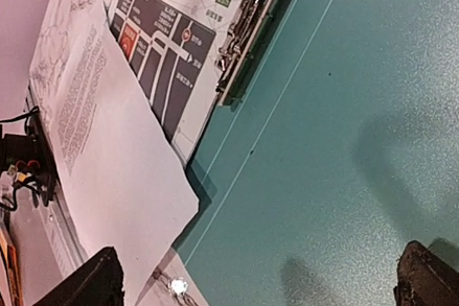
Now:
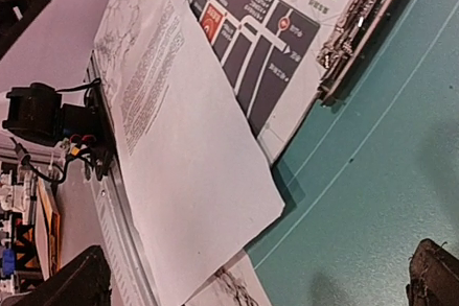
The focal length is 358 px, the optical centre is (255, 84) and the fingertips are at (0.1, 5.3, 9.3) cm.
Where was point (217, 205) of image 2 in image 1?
[146, 210]
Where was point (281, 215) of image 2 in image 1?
[199, 211]
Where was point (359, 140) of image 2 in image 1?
[256, 133]
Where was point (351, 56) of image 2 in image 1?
[241, 57]
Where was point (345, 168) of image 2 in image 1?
[247, 160]
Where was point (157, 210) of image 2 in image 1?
[97, 224]
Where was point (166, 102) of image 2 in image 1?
[95, 121]
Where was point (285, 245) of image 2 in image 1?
[207, 239]
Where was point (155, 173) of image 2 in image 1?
[92, 190]
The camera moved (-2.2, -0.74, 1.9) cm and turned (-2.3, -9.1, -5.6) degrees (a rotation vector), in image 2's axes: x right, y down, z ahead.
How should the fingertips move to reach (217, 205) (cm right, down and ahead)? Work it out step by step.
Match in image 1: (146, 210)
Lens distortion: too large to triangulate
Estimated depth ≈ 23.3 cm
Right of the camera ≈ -2.6 cm
Down from the camera ≈ 8.2 cm
From the fingertips = (right, down, depth) - fingertips = (-2.6, 8.2, 23.3) - (0.1, 5.3, 9.3) = (-2.7, 2.9, 14.0) cm
Is that point where the fingertips would close? no
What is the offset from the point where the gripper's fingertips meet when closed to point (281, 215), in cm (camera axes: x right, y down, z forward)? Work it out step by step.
Match in image 1: (199, 211)
Lens distortion: too large to triangulate
Estimated depth ≈ 19.2 cm
Right of the camera ≈ 1.5 cm
Down from the camera ≈ 7.4 cm
From the fingertips = (right, down, depth) - fingertips = (1.5, 7.4, 19.2) - (0.1, 5.3, 9.3) = (1.4, 2.1, 9.9) cm
Is that point where the fingertips would close? no
